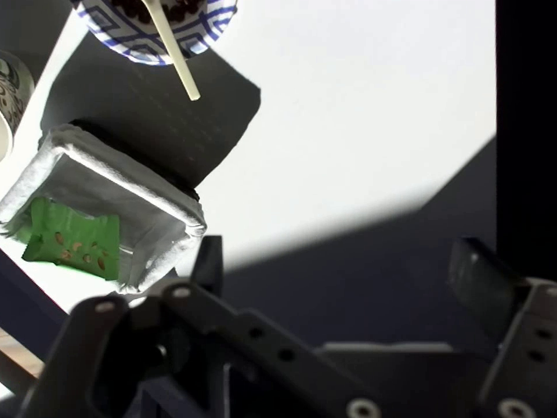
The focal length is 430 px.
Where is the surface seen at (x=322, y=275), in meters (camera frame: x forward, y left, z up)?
(0.655, -0.066, -0.102)

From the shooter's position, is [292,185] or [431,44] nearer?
[431,44]

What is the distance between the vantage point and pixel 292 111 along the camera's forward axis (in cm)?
48.7

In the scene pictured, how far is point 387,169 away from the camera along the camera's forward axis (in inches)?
21.85

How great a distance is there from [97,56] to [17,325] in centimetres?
101.9

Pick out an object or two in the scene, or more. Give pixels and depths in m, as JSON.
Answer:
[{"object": "pale spoon", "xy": [177, 58], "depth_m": 0.375}, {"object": "green packet", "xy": [75, 241], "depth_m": 0.458}, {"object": "white-lined basket", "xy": [144, 186], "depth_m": 0.424}]

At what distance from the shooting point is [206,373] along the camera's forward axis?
0.099 m

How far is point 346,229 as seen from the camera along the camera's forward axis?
606mm

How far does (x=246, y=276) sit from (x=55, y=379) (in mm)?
557

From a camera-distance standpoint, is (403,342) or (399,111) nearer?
(399,111)

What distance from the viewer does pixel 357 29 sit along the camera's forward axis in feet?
1.458

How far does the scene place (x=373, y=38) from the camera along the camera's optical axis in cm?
45.3

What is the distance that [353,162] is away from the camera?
541 millimetres

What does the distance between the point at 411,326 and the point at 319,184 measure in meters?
0.364

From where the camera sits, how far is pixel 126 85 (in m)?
0.441

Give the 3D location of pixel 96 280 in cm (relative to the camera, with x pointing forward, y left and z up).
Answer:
(59.0, 25.9, -10.2)

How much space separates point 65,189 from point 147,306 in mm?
395

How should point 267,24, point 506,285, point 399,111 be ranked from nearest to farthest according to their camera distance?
point 506,285 < point 267,24 < point 399,111
